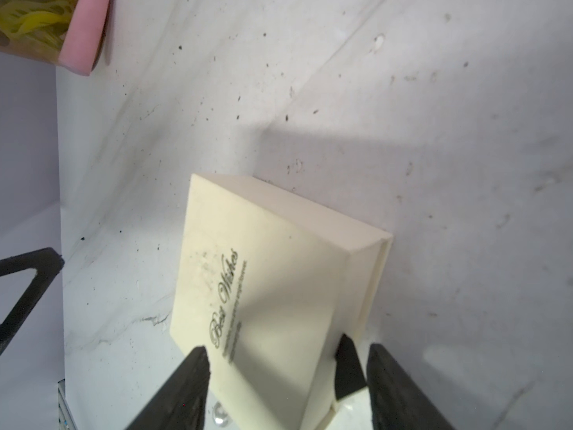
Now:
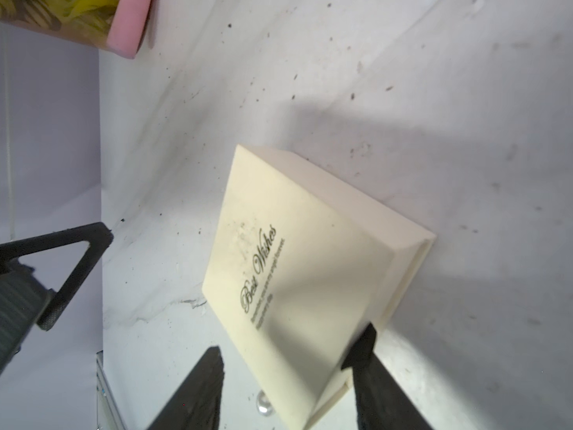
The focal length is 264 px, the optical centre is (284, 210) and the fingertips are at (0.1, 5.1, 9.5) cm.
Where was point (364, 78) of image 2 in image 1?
[295, 102]
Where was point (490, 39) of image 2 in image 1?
[389, 72]
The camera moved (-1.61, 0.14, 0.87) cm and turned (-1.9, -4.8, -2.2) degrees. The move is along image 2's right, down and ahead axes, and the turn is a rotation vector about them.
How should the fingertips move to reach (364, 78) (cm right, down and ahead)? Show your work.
In image 1: (295, 102)
Lens distortion: small
With the camera's turn undone = (295, 102) rotated by (1.9, 4.8, 2.2) degrees = (322, 92)
Parallax in x = 322 - 364 = -42 px
Pixels from centre = 322 - 284 = 38 px
Depth = (focal length · move right - pixels from centre · move ahead) / parallax = (264 · (-1.61) - 38 · 0.87) / (-42) = (-425.04 - 33.06) / (-42) = -458.1 / (-42) = 10.9 cm
Right of the camera ≈ 3.3 cm
Down from the camera ≈ -5.0 cm
Offset = (right, down, depth) - fingertips = (3.3, -5.0, 10.9) - (0.1, 5.1, 9.5) = (3.2, -10.1, 1.4) cm
If I closed now, would that point be between the fingertips? no
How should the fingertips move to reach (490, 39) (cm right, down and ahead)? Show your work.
In image 1: (389, 72)
Lens distortion: small
With the camera's turn undone = (389, 72) rotated by (1.9, 4.8, 2.2) degrees = (424, 60)
Parallax in x = 424 - 490 = -66 px
Pixels from centre = 424 - 284 = 140 px
Depth = (focal length · move right - pixels from centre · move ahead) / parallax = (264 · (-1.61) - 140 · 0.87) / (-66) = (-425.04 - 121.8) / (-66) = -546.84 / (-66) = 8.3 cm
Right of the camera ≈ 6.5 cm
Down from the camera ≈ -5.0 cm
Offset = (right, down, depth) - fingertips = (6.5, -5.0, 8.3) - (0.1, 5.1, 9.5) = (6.4, -10.1, -1.2) cm
If I closed now, would that point be between the fingertips? no
